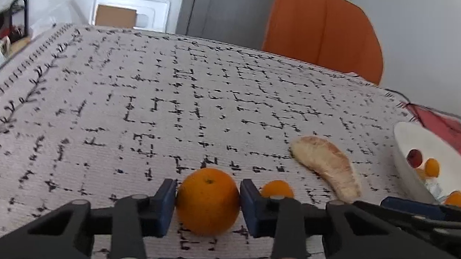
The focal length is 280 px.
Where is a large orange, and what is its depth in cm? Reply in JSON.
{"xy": [208, 202], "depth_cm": 14.8}
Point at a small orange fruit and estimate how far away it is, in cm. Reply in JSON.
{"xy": [276, 187], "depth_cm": 18.9}
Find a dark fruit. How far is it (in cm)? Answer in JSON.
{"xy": [414, 158], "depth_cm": 27.9}
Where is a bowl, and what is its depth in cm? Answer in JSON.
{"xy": [424, 138], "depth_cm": 31.5}
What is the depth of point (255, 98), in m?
0.322
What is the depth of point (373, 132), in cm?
34.2
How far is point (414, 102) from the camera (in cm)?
89.4
